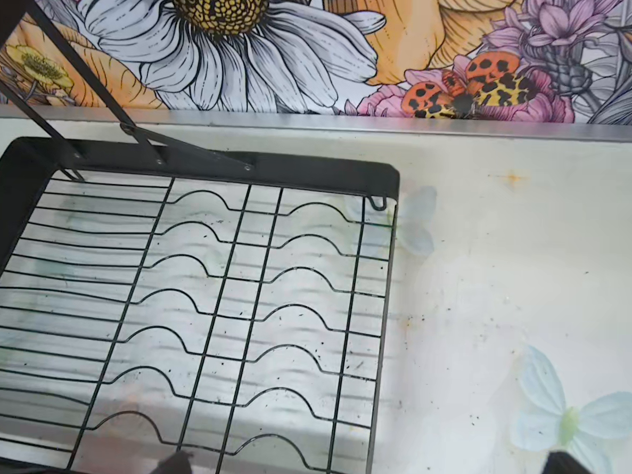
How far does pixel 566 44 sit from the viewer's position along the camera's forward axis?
0.341 metres

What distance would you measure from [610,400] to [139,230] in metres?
0.488

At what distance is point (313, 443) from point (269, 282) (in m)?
0.142

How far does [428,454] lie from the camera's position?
0.282m

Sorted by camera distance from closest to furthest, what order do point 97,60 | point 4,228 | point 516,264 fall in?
point 516,264, point 4,228, point 97,60

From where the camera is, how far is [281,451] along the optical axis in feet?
0.991

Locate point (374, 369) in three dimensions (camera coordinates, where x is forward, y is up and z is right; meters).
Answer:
(0.301, -0.110, 0.052)

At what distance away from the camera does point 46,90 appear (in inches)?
22.16

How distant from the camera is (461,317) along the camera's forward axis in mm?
323

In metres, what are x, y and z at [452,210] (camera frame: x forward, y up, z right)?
(0.373, 0.026, 0.149)

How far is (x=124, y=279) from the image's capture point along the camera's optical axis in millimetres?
400

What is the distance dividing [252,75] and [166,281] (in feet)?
0.809

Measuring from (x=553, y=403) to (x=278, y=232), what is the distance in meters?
0.298

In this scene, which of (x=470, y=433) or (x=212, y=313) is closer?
(x=470, y=433)

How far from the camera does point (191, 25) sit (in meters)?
0.420

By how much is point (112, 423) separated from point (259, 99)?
1.221 ft

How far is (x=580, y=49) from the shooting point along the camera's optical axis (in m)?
0.343

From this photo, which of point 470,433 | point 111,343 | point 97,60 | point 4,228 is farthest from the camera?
point 97,60

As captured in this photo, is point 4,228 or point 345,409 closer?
point 345,409

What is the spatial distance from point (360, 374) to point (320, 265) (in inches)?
4.13

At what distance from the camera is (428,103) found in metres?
0.440

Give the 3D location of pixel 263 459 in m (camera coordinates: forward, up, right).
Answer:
(0.305, -0.180, -0.044)
